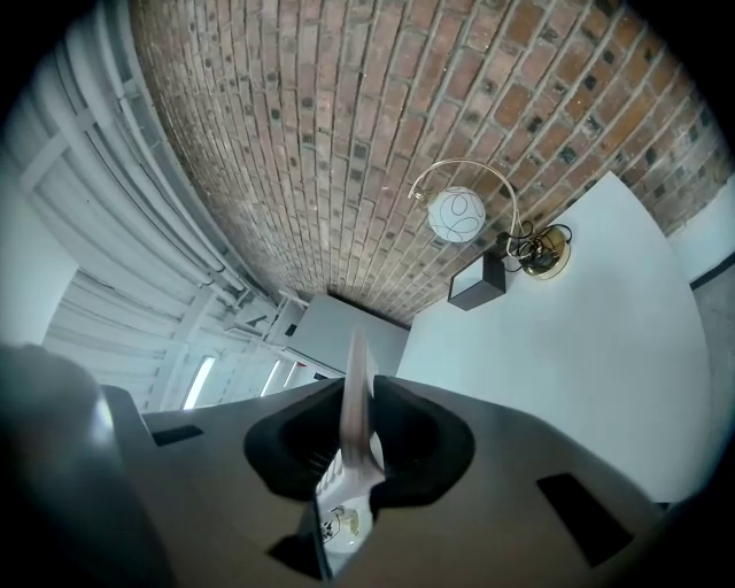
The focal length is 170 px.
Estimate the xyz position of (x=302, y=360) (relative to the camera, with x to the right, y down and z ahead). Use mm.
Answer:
(-446, 489, 1150)

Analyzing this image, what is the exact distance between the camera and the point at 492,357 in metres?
0.419

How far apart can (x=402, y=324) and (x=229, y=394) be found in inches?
154.95

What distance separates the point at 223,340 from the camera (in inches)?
91.01

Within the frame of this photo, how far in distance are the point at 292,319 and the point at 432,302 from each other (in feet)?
5.728

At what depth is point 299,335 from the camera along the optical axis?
1.211 m

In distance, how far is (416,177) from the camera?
0.437 meters

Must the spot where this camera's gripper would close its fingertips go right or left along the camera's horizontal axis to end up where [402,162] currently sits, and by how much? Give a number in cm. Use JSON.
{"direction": "right", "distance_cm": 11.0}

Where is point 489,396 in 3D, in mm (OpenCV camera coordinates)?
(328, 278, 360)

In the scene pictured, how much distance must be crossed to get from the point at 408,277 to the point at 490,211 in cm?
50.7

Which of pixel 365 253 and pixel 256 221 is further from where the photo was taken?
pixel 256 221

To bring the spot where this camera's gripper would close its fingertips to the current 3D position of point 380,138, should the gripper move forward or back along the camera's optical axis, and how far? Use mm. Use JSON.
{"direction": "forward", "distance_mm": 265}

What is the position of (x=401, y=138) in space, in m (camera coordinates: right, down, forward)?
(0.092, -0.390, 0.355)

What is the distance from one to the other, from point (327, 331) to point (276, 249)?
71.7 cm

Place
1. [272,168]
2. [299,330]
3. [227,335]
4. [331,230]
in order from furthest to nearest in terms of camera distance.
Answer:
[227,335] > [299,330] > [331,230] > [272,168]

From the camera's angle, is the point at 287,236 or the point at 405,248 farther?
the point at 287,236

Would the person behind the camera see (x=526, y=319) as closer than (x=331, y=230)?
Yes

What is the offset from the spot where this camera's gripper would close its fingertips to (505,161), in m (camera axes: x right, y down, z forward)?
(0.346, -0.367, 0.185)

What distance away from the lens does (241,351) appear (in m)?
2.919

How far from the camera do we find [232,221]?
1038 mm

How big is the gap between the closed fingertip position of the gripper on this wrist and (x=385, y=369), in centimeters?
123.5

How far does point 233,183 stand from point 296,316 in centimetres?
175.4

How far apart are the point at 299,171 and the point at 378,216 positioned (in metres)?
0.342

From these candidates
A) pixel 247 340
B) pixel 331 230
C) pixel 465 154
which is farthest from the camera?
pixel 247 340

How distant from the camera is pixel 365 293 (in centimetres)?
123.9

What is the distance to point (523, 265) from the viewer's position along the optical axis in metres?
0.391

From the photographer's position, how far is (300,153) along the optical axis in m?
0.477
